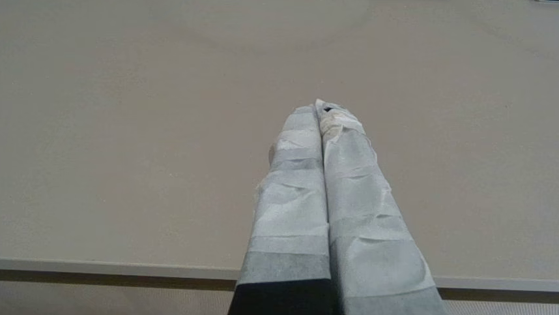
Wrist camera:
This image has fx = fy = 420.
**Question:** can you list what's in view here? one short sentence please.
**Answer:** there's a plain beige tabletop and a gripper with two fingers wrapped in white tape.

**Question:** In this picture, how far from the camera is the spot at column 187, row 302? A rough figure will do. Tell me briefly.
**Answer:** That's 21 centimeters.

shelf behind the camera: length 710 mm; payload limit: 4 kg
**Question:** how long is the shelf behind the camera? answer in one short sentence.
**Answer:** the shelf behind the camera is 710 mm long.

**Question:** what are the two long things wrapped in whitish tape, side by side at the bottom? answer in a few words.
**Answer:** the gripper's fingers

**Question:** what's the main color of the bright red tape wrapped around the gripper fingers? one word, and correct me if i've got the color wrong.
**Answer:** white

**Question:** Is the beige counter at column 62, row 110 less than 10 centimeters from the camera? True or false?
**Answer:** false

